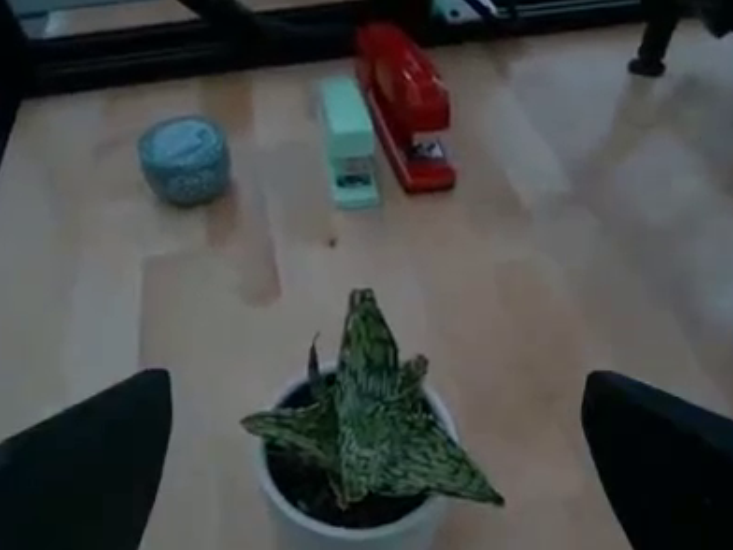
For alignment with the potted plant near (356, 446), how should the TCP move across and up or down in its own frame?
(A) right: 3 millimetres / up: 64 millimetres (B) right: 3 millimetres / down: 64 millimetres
(B) right: 3 millimetres / down: 64 millimetres
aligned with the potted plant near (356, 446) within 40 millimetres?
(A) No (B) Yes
(A) No
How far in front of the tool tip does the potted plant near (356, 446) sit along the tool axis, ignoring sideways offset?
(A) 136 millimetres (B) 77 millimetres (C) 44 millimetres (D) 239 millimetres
(B) 77 millimetres
